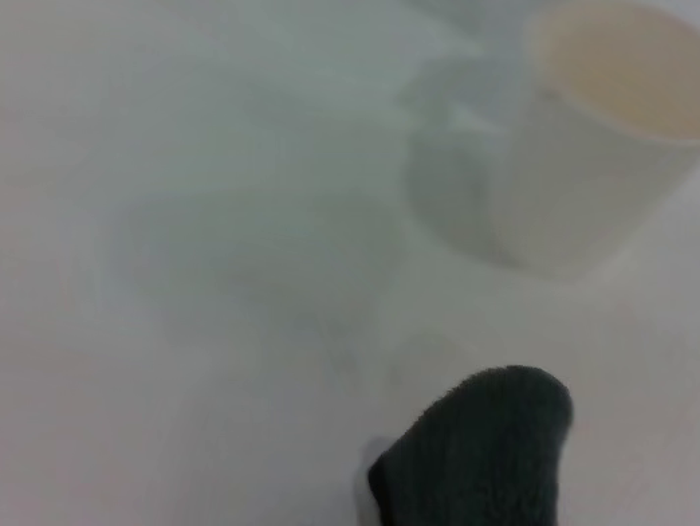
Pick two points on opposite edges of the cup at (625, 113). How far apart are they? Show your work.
Physical size ≈ 8.8 cm
Edges: (588, 266), (652, 7)
Size in the image = sqrt((652 - 588)^2 + (266 - 7)^2) = 267 px
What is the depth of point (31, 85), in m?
0.317
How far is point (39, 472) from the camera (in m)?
0.220
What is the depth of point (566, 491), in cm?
24.0
